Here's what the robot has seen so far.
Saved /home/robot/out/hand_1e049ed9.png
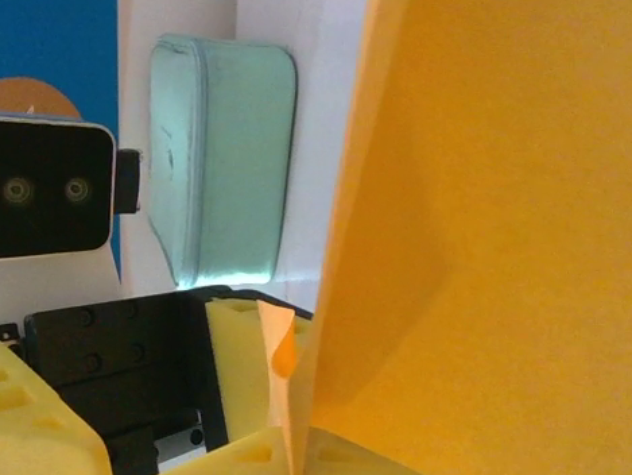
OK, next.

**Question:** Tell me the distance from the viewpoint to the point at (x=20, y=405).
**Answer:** 9.8 cm, roughly.

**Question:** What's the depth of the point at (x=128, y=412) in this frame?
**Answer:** I'd estimate 17.4 cm.

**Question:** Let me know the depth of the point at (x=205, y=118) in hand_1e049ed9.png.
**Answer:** The camera is 43.9 cm from the point at (x=205, y=118) in hand_1e049ed9.png.

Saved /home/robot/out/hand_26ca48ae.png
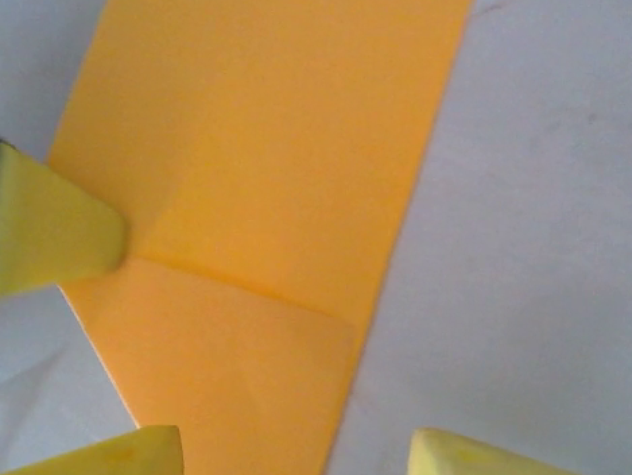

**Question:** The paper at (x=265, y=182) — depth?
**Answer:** About 16.1 cm from the camera.

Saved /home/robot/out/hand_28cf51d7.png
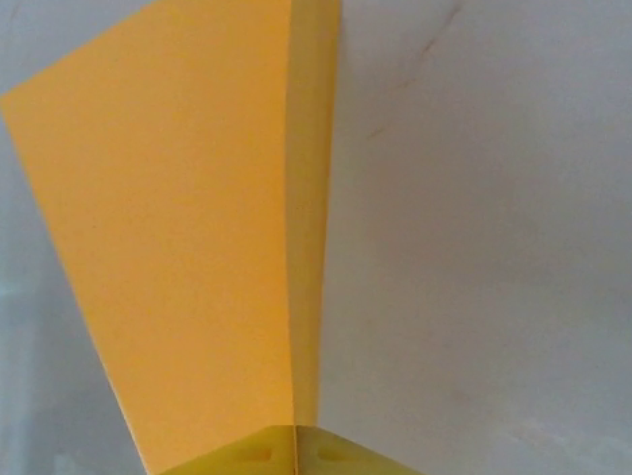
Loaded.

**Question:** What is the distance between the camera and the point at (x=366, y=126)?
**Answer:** Depth: 13.4 cm.

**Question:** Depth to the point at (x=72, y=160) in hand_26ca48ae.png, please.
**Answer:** About 16.8 cm from the camera.

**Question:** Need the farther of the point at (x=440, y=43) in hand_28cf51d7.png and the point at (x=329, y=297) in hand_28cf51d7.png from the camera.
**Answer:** The point at (x=329, y=297) in hand_28cf51d7.png is deeper.

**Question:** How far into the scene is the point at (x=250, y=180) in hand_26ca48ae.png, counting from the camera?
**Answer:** 16.2 cm.

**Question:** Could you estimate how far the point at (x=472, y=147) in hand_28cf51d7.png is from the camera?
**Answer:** Depth: 12.0 cm.

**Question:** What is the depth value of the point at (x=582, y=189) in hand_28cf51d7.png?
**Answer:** The point at (x=582, y=189) in hand_28cf51d7.png sits about 10.9 cm away.

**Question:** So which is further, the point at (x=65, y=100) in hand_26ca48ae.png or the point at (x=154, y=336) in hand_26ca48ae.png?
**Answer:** The point at (x=65, y=100) in hand_26ca48ae.png sits farther back.

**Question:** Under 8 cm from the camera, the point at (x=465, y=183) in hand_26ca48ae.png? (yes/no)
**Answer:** No

